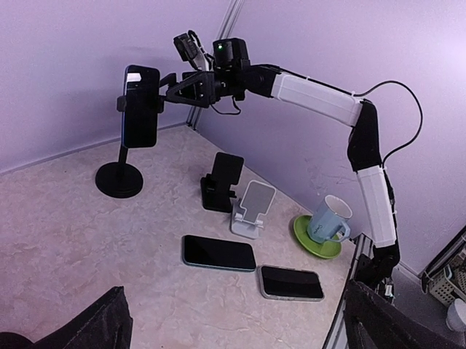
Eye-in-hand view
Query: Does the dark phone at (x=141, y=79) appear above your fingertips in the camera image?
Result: Yes.
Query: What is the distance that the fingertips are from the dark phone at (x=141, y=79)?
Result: Approx. 0.416 metres.
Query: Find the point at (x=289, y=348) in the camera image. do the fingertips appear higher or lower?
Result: Higher.
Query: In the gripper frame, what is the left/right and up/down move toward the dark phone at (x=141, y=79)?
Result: 0.160 metres left, then 0.057 metres up.
